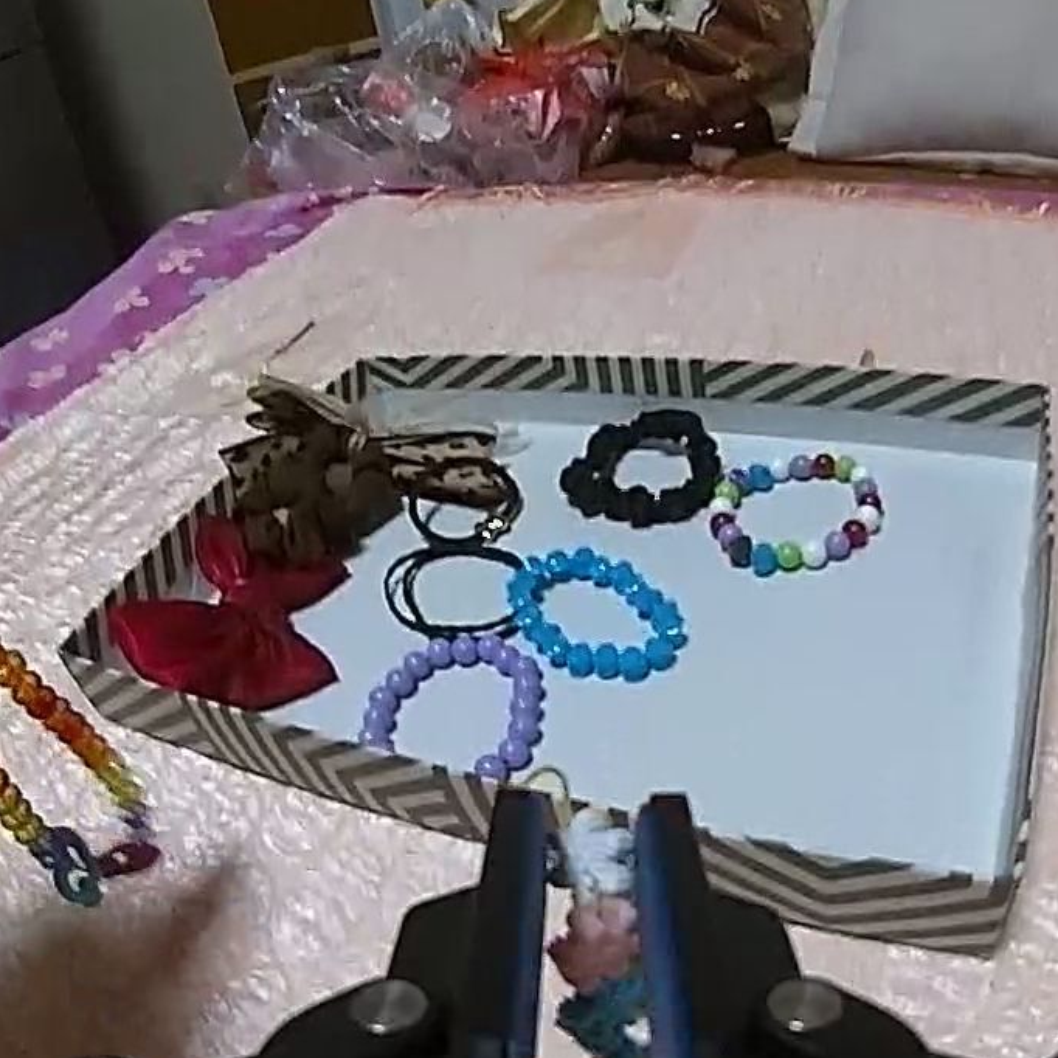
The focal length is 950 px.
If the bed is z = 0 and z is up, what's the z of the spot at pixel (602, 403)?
Measured up from the bed, the spot at pixel (602, 403) is at 15 mm.
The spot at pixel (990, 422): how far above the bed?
Relative to the bed, the height of the spot at pixel (990, 422) is 20 mm.
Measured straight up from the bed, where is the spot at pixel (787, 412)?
The spot at pixel (787, 412) is 16 mm above the bed.
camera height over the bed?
The camera is 220 mm above the bed.
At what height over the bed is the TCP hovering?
To bring its tips level with the bed, the hand must descend 112 mm.
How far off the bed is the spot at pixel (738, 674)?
Relative to the bed, the height of the spot at pixel (738, 674) is 0 mm.
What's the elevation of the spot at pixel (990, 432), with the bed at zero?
Measured up from the bed, the spot at pixel (990, 432) is at 16 mm.
